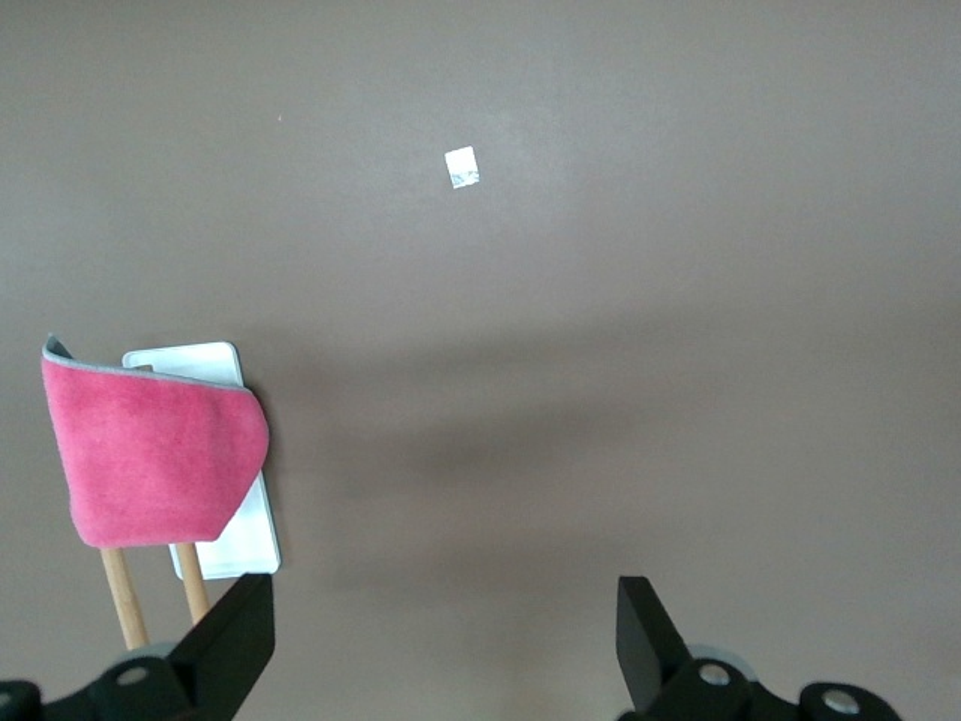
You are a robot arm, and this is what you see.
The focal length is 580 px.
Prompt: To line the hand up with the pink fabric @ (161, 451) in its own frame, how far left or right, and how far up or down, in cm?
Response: Go 24cm to the left and 3cm down.

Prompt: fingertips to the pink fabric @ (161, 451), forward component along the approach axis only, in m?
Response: 0.28m more.

